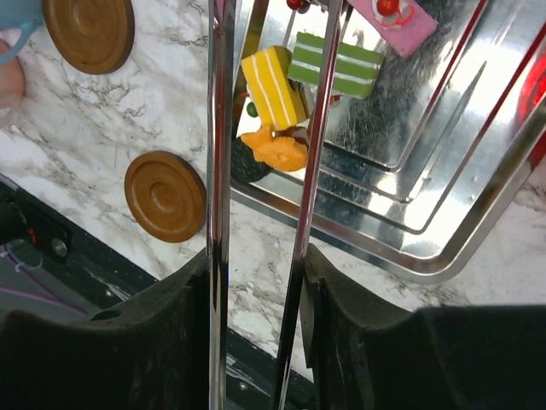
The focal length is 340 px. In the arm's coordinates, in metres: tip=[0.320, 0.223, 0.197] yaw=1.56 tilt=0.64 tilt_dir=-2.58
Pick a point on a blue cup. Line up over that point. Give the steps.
Blue cup: at (23, 14)
Where the gripper would land: (337, 162)
Gap right in the image ≈ -0.317 m
Gap up in the image ≈ 0.133 m
Image right, in the arm's axes = (cos(yaw), sin(yaw)) = (cos(1.56), sin(1.56)) = (0.011, 1.000)
Image up, in the arm's axes = (-sin(yaw), cos(yaw)) = (-1.000, 0.011)
Move = gap right × image right + gap up × image up = -0.317 × (0.011, 1.000) + 0.133 × (-1.000, 0.011) = (-0.136, -0.316) m
Target = tip + move = (0.320, 0.223) + (-0.136, -0.316) = (0.184, -0.093) m
Distance to move = √((-0.136)² + (-0.316)²) = 0.344 m
Lined up before the move (within 0.02 m)? 0.344 ≥ 0.02, so no
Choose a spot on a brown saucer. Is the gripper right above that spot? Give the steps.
Brown saucer: at (165, 196)
Where the gripper would land: (337, 162)
Gap right in the image ≈ -0.193 m
Gap up in the image ≈ -0.054 m
Image right, in the arm's axes = (cos(yaw), sin(yaw)) = (cos(1.56), sin(1.56)) = (0.011, 1.000)
Image up, in the arm's axes = (-sin(yaw), cos(yaw)) = (-1.000, 0.011)
Move = gap right × image right + gap up × image up = -0.193 × (0.011, 1.000) + (-0.054) × (-1.000, 0.011) = (0.052, -0.194) m
Target = tip + move = (0.320, 0.223) + (0.052, -0.194) = (0.372, 0.029) m
Distance to move = √(0.052² + (-0.194)²) = 0.201 m
Lined up (within 0.02 m)? 0.201 ≥ 0.02, so no
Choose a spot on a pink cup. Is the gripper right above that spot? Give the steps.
Pink cup: at (8, 110)
Where the gripper would land: (337, 162)
Gap right in the image ≈ -0.408 m
Gap up in the image ≈ 0.037 m
Image right, in the arm's axes = (cos(yaw), sin(yaw)) = (cos(1.56), sin(1.56)) = (0.011, 1.000)
Image up, in the arm's axes = (-sin(yaw), cos(yaw)) = (-1.000, 0.011)
Move = gap right × image right + gap up × image up = -0.408 × (0.011, 1.000) + 0.037 × (-1.000, 0.011) = (-0.041, -0.408) m
Target = tip + move = (0.320, 0.223) + (-0.041, -0.408) = (0.279, -0.185) m
Distance to move = √((-0.041)² + (-0.408)²) = 0.410 m
Lined up (within 0.02 m)? 0.410 ≥ 0.02, so no
